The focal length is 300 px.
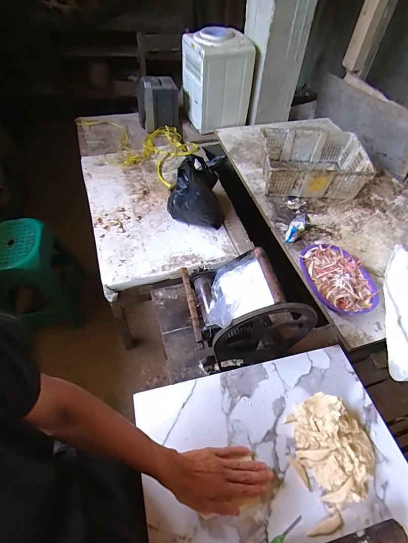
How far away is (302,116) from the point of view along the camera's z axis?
82.46 inches

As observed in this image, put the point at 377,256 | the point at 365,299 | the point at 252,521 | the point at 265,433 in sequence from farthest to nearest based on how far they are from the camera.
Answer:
the point at 377,256 > the point at 365,299 > the point at 265,433 > the point at 252,521

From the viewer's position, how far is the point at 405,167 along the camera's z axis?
1.488 meters

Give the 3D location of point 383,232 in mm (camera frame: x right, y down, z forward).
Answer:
(780, -172, 1283)

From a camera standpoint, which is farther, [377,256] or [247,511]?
[377,256]

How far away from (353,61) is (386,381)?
68.35 inches

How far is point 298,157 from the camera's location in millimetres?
1556

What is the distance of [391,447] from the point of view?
587 millimetres

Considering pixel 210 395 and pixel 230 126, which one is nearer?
pixel 210 395

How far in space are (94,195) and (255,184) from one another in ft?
2.515

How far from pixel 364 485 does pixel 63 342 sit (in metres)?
1.374

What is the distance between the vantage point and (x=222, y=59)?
150.8 centimetres

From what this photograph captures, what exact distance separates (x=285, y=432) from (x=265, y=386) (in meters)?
0.094

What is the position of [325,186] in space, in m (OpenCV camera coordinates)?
(0.549, -0.387, 1.337)

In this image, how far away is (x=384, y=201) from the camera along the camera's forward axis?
4.630 feet

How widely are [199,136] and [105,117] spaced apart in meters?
0.576

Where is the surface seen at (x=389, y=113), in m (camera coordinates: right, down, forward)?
(0.953, -0.811, 1.517)

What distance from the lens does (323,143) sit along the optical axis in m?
1.498

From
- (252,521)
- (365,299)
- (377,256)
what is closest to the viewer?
(252,521)

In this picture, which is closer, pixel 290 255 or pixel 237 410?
pixel 237 410

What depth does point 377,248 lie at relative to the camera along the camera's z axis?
122.5 cm

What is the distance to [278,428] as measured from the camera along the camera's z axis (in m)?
0.596

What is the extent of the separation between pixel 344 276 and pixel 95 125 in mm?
1541
